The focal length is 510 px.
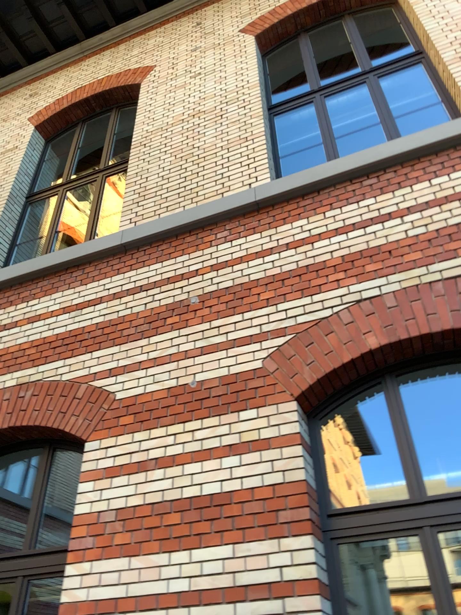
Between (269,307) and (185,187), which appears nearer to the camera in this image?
(269,307)

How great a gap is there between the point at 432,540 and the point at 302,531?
684mm

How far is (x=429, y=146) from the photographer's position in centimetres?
393

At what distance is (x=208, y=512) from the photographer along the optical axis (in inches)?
116

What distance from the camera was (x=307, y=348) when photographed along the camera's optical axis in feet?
11.1

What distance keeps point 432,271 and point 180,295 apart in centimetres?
190

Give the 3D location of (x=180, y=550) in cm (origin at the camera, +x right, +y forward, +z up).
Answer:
(-28, 287, -141)

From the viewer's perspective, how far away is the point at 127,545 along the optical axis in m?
3.00

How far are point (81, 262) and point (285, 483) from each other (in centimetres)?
295

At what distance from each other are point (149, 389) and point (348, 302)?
153 centimetres

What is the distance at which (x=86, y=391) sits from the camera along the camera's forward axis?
3.83 metres

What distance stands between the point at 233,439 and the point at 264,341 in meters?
0.72

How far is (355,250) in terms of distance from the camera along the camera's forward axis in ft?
12.2

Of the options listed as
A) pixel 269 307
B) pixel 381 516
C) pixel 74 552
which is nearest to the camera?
pixel 381 516

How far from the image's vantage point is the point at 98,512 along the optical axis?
3.20 metres

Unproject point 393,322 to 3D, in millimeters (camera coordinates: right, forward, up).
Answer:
(1054, 3252, -132)

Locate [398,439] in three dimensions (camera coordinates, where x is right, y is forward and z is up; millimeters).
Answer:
(1201, 3598, -982)

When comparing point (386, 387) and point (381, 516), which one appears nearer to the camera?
point (381, 516)

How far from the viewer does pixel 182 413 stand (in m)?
3.41

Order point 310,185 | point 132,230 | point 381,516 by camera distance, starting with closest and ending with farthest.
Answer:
point 381,516 → point 310,185 → point 132,230

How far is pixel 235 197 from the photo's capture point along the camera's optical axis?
442cm

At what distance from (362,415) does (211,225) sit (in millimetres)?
2030

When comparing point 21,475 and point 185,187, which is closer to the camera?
point 21,475
